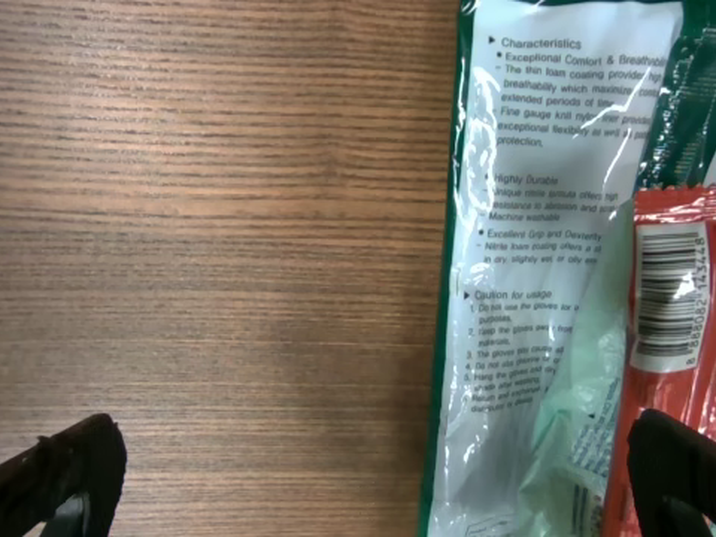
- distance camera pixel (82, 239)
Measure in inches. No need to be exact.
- About 6 in
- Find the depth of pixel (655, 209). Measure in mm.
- About 98 mm
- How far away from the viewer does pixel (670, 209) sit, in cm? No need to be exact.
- About 10 cm
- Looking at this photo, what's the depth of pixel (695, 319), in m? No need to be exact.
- About 0.10 m
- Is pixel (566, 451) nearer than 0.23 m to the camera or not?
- Yes
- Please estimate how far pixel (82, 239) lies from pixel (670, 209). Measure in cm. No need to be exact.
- About 16 cm
